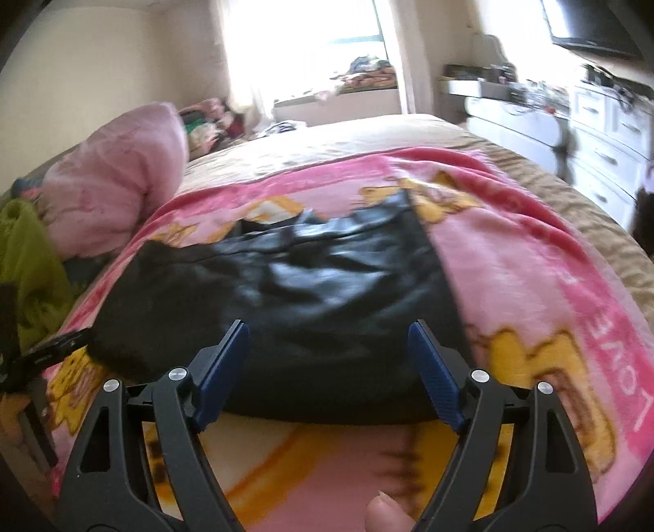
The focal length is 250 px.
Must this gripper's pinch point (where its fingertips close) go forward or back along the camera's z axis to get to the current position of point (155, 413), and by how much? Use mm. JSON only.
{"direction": "back", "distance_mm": 78}

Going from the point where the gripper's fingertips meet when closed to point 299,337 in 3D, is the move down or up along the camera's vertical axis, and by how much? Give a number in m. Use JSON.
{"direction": "down", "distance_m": 0.025}

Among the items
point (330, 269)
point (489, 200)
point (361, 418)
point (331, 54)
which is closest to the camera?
point (361, 418)

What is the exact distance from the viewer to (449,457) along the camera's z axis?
0.121m

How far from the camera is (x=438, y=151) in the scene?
54.2 centimetres

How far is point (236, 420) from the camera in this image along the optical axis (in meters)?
0.179

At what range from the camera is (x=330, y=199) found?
0.483 m

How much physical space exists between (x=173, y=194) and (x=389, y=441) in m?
1.043

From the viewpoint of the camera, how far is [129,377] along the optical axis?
0.208 metres

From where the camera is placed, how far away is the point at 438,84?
2023mm

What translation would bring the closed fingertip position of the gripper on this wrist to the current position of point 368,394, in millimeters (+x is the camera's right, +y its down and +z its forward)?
(28, 56, 28)

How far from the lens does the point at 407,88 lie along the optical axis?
6.656 feet

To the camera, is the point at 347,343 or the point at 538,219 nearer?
the point at 347,343

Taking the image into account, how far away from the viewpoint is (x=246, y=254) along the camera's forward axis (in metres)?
0.299

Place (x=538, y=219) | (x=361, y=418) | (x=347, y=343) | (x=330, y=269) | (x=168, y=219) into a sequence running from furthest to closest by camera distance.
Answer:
(x=168, y=219), (x=538, y=219), (x=330, y=269), (x=347, y=343), (x=361, y=418)

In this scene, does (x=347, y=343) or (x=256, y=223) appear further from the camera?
(x=256, y=223)

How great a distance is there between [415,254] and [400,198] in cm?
9.1

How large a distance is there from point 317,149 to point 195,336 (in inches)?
34.36

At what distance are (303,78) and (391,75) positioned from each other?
1019 millimetres

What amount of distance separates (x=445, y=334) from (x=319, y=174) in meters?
0.534

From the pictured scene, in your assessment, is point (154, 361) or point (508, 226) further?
point (508, 226)

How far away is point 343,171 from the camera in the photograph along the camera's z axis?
0.597 m

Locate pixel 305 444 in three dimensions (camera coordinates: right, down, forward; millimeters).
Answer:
(-16, 140, 156)

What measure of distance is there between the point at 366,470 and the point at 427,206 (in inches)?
14.74

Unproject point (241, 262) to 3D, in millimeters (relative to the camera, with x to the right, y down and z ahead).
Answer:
(-101, 1, 290)

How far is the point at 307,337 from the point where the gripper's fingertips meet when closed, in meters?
0.075

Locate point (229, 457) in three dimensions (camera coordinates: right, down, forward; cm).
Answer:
(-8.0, 16.1, 14.9)
